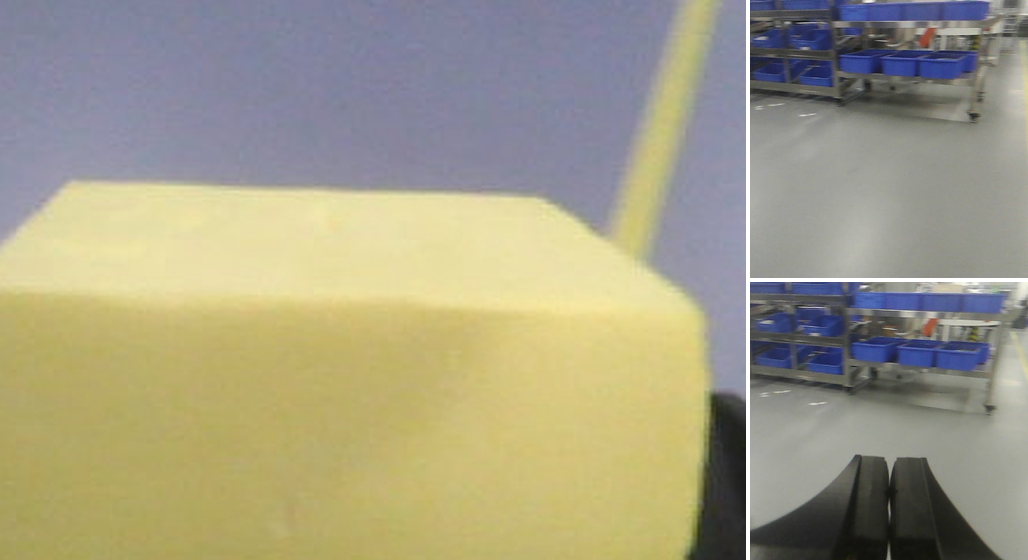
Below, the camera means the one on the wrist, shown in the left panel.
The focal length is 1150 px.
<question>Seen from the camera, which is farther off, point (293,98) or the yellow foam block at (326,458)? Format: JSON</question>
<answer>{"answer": "point (293,98)"}</answer>
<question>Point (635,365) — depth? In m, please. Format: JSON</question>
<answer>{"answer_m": 0.091}</answer>
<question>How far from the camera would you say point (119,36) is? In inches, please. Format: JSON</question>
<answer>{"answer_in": 75.6}</answer>
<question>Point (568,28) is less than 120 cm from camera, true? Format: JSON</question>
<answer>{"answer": false}</answer>
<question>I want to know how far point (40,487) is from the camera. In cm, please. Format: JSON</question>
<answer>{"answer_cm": 8.8}</answer>
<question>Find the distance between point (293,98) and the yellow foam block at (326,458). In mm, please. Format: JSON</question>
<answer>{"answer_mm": 1775}</answer>
